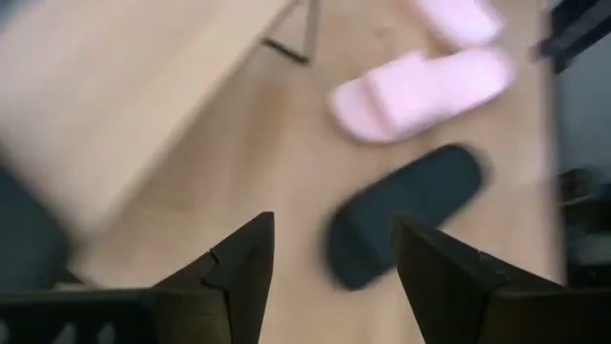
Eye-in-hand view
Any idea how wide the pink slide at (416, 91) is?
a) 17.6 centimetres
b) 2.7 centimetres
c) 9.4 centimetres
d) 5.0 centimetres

c)

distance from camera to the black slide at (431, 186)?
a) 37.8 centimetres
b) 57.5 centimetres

a)

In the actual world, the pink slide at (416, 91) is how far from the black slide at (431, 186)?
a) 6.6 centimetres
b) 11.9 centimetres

b)

